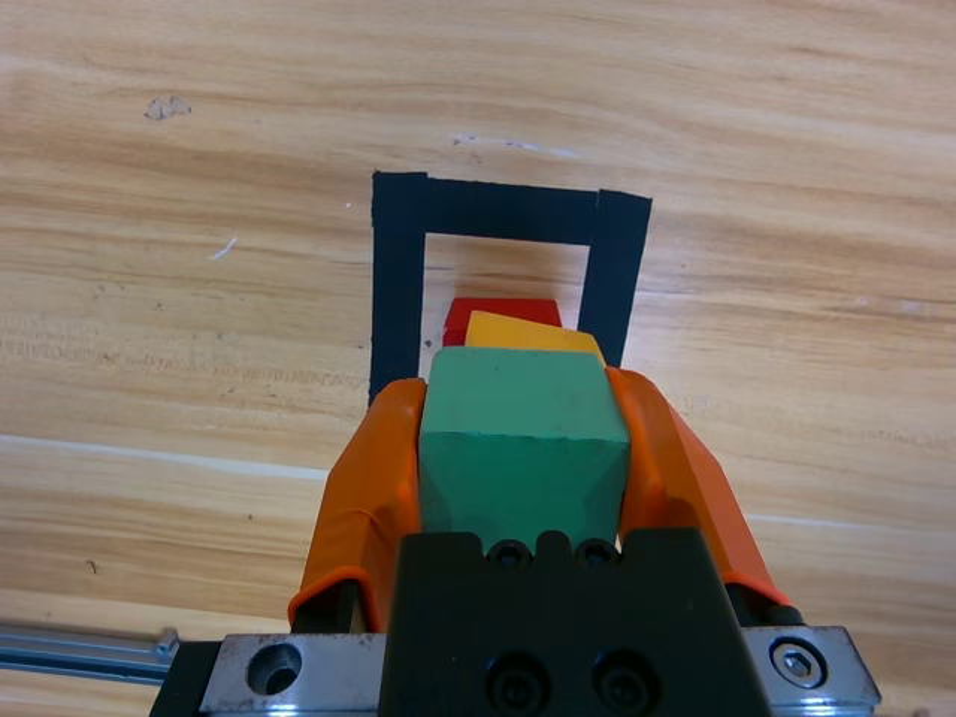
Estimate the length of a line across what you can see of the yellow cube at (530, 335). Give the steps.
Physical size ≈ 3.9 cm
Edge pixels: (468, 327), (597, 344)
Size in pixels = √((597 - 468)² + (344 - 327)²) = 130 px
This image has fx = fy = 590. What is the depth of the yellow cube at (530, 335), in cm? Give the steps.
Distance from the camera = focal length × physical size / size in pixels = 590 × 3.9 / 130 = 17.7 cm
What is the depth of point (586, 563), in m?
0.078
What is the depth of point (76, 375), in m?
0.253
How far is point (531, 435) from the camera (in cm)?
11.1
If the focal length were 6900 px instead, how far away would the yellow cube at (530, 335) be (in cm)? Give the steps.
Distance from the camera = focal length × physical size / size in pixels = 6900 × 3.9 / 130 = 207.0 cm
